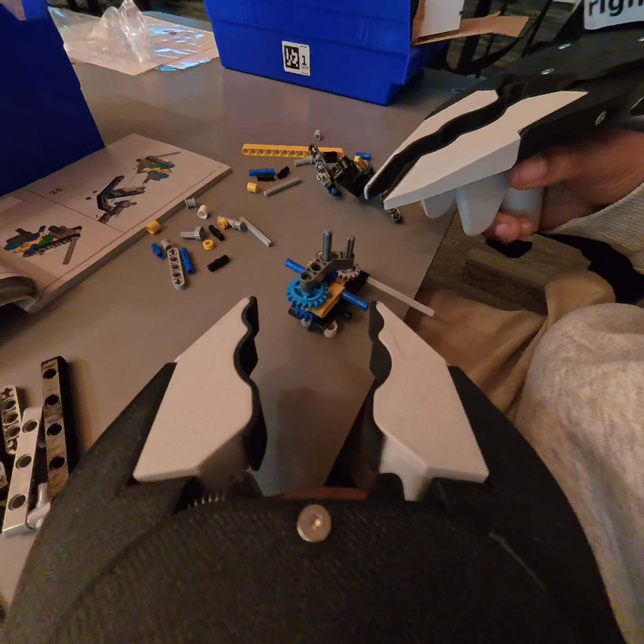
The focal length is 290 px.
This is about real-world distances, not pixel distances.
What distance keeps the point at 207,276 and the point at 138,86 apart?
0.37 meters

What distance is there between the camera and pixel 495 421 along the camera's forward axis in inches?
2.89

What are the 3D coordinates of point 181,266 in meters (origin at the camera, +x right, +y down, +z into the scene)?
(-0.097, -0.038, 0.197)

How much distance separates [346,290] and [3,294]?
19.3cm

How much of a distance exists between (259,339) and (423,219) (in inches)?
6.83

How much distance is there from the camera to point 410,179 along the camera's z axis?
0.477 feet

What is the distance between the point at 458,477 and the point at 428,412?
17mm

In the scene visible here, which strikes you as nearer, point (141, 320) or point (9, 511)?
point (9, 511)

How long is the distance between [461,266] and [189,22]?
1113 millimetres

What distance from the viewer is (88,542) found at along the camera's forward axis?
0.162ft

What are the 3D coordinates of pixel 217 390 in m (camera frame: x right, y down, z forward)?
(-0.030, 0.020, 0.081)

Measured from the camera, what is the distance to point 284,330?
175 millimetres

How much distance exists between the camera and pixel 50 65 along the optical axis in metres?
0.22

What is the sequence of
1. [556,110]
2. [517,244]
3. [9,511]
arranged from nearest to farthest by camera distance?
[9,511], [556,110], [517,244]

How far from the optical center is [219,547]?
0.05m

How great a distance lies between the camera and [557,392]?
0.12m

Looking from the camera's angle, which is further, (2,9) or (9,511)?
(2,9)

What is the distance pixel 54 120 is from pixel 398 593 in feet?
1.22

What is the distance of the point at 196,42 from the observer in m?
0.50

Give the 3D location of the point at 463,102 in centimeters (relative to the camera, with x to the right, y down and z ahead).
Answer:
(8.5, -13.2, 17.6)

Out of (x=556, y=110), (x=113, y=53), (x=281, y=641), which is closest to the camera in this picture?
(x=281, y=641)

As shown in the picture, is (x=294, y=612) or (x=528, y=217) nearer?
(x=294, y=612)

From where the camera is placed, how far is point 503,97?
0.571ft
